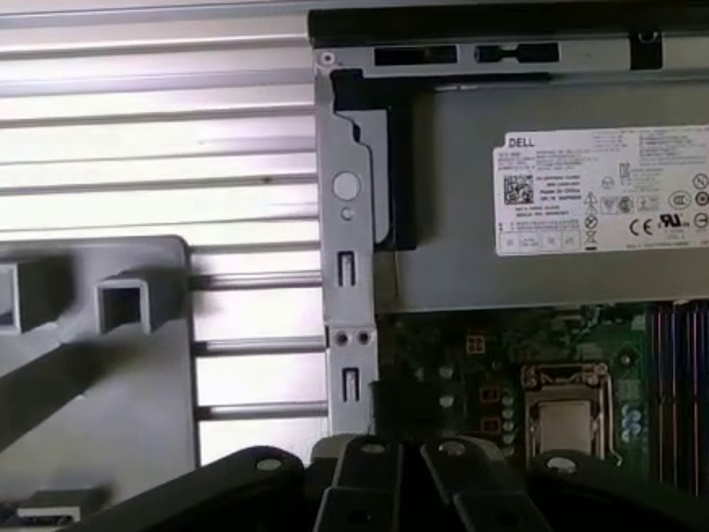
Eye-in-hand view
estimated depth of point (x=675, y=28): 20.7 centimeters
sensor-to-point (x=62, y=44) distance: 36.5 centimeters
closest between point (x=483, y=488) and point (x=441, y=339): Point (x=483, y=488)
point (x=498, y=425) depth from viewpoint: 37.2 centimeters
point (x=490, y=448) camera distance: 12.4 centimeters
